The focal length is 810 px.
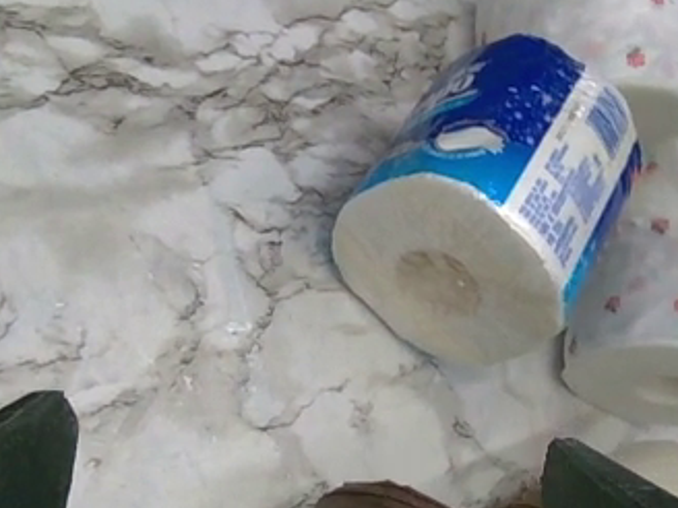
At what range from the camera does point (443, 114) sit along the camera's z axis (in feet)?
1.14

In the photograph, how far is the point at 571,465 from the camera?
0.13 metres

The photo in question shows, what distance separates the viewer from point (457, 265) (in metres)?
0.34

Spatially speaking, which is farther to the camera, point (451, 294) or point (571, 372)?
point (571, 372)

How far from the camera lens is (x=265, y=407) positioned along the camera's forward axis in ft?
1.13

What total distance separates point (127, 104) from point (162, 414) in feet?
0.44

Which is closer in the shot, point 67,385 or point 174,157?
point 67,385

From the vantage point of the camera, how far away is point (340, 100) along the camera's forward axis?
424mm

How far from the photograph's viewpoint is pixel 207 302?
34.6cm

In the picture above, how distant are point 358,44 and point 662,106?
15.7cm

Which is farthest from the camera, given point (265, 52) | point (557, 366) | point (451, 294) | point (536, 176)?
point (557, 366)

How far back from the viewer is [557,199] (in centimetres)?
32.8

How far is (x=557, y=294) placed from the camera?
32.3 cm

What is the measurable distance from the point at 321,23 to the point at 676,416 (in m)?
0.29

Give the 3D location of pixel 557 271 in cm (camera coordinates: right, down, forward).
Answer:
(8.5, 0.7, 31.9)

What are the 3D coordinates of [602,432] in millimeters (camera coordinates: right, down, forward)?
(153, 103, 459)

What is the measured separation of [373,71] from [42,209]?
20.0 cm

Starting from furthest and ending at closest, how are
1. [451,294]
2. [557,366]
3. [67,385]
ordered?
[557,366] → [451,294] → [67,385]

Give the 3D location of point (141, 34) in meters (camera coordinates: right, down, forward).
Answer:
(-0.087, -0.096, 0.370)

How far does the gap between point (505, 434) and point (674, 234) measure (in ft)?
0.43

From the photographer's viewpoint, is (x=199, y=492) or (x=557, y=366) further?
(x=557, y=366)

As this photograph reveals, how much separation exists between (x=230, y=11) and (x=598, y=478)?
0.33 m

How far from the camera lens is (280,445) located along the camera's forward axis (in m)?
0.34
